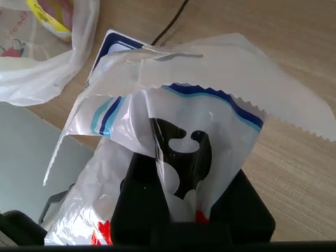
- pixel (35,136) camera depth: 121.5 centimetres
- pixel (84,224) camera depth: 10.4 centimetres
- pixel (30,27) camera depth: 42.8 centimetres
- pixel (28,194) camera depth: 117.0 centimetres
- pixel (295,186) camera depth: 32.6 centimetres
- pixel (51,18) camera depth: 34.1 centimetres
